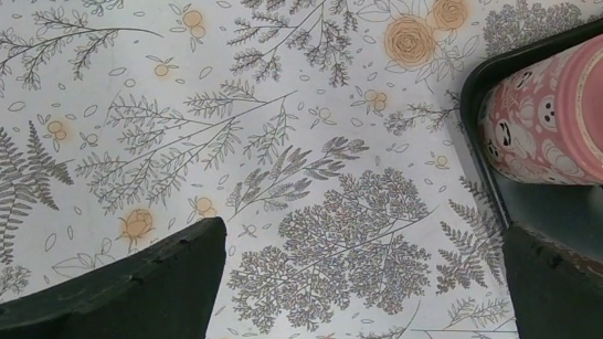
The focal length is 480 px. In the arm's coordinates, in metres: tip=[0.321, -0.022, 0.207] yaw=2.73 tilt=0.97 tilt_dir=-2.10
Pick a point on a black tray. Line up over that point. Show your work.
Black tray: pixel (574, 214)
Going straight down, the gripper lands at: (319, 219)
Error right in the image ≈ 0.201 m
Error up in the image ≈ 0.004 m
Image right, in the arm's axes = (cos(yaw), sin(yaw)) = (cos(2.73), sin(2.73)) = (-0.916, 0.400)
Image up, in the arm's axes = (-sin(yaw), cos(yaw)) = (-0.400, -0.916)
Move = error right * image right + error up * image up = 0.201 * (-0.916, 0.400) + 0.004 * (-0.400, -0.916) = (-0.186, 0.077) m
Goal = tip + move = (0.321, -0.022) + (-0.186, 0.077) = (0.135, 0.055) m
Distance to move = sqrt((-0.186)^2 + 0.077^2) = 0.201 m
Lined up before moving (within 0.02 m)? 0.201 >= 0.02, so no
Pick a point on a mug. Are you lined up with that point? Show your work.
Mug: pixel (588, 116)
Going straight down, the gripper lands at: (319, 219)
Error right in the image ≈ 0.134 m
Error up in the image ≈ 0.057 m
Image right, in the arm's axes = (cos(yaw), sin(yaw)) = (cos(2.73), sin(2.73)) = (-0.916, 0.400)
Image up, in the arm's axes = (-sin(yaw), cos(yaw)) = (-0.400, -0.916)
Move = error right * image right + error up * image up = 0.134 * (-0.916, 0.400) + 0.057 * (-0.400, -0.916) = (-0.146, 0.001) m
Goal = tip + move = (0.321, -0.022) + (-0.146, 0.001) = (0.175, -0.021) m
Distance to move = sqrt((-0.146)^2 + 0.001^2) = 0.146 m
Lined up (within 0.02 m)? 0.146 >= 0.02, so no
